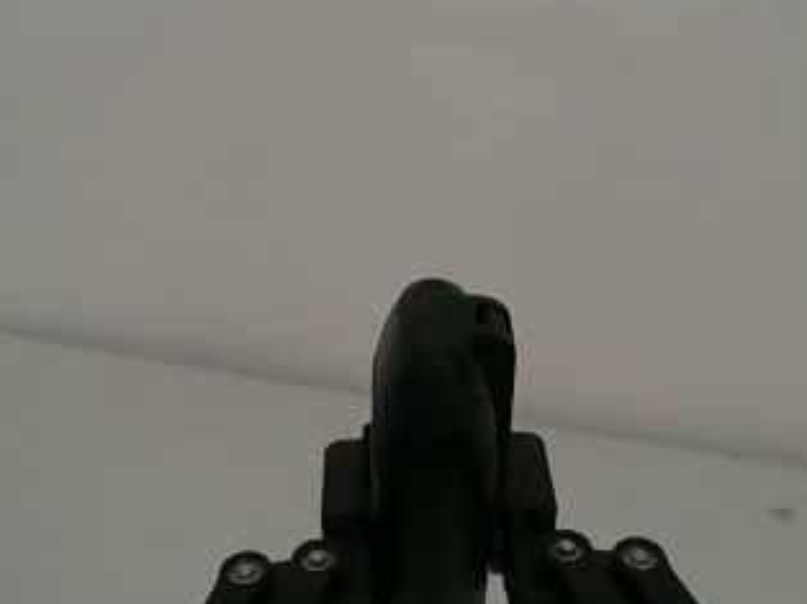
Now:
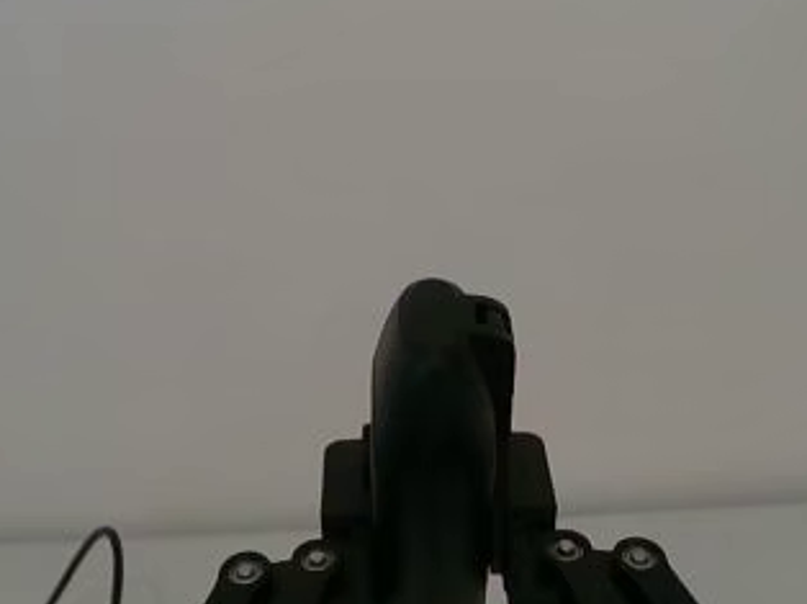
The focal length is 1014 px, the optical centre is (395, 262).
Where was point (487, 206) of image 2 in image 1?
[462, 43]
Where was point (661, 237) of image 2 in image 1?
[639, 132]
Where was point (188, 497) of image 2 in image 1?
[25, 288]
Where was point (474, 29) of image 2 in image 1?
out of view
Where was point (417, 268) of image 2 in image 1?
[363, 93]
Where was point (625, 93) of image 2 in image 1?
out of view
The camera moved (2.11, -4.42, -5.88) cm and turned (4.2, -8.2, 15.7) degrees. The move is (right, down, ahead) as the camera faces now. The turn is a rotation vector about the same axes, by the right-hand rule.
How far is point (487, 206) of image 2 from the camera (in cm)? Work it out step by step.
Same point in image 1: (462, 43)
Lens distortion: small
Corrected for the turn = (462, 43) rotated by (-4.2, 8.2, -15.7) degrees = (554, 86)
Disparity in y = 86 - 206 = -120 px
Pixels from centre = 86 - 262 = -176 px
Depth = (focal length * move down - pixels from centre * move ahead) / disparity = (1014 * (-4.42) - (-176) * (-5.88)) / (-120) = (-4481.88 - 1034.88) / (-120) = -5516.76 / (-120) = 46.0 cm
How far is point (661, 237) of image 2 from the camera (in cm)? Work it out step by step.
Same point in image 1: (639, 132)
Lens distortion: small
Corrected for the turn = (639, 132) rotated by (-4.2, 8.2, -15.7) degrees = (758, 119)
Disparity in y = 119 - 237 = -118 px
Pixels from centre = 119 - 262 = -143 px
Depth = (focal length * move down - pixels from centre * move ahead) / disparity = (1014 * (-4.42) - (-143) * (-5.88)) / (-118) = (-4481.88 - 840.84) / (-118) = -5322.72 / (-118) = 45.1 cm
